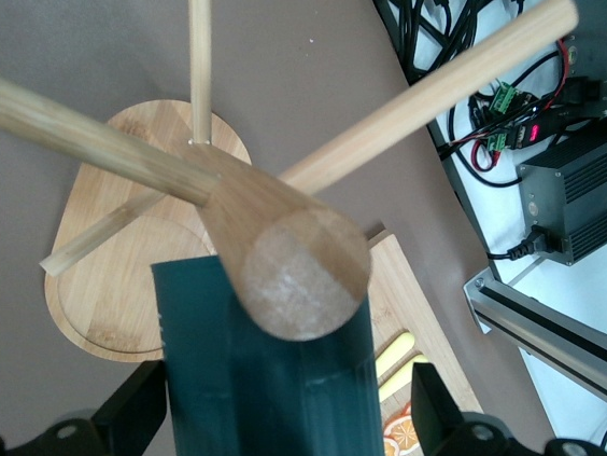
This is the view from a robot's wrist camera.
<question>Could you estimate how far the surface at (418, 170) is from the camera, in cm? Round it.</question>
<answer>roughly 41 cm</answer>
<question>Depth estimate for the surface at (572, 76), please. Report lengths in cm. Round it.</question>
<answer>roughly 43 cm</answer>
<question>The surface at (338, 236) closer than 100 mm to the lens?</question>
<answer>yes</answer>
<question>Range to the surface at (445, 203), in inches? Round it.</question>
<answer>roughly 17 in</answer>
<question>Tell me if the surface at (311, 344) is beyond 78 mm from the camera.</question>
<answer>yes</answer>
